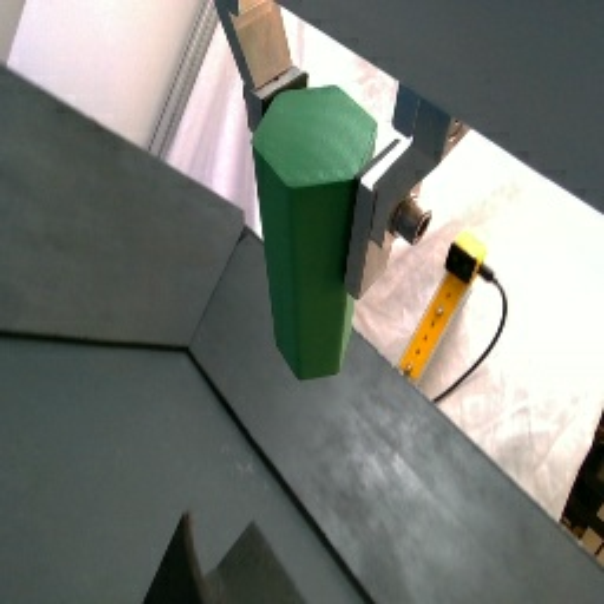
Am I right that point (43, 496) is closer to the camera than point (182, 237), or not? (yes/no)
Yes

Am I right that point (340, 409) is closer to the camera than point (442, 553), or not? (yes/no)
No

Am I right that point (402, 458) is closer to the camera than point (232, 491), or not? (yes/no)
No

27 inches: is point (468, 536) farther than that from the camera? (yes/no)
No

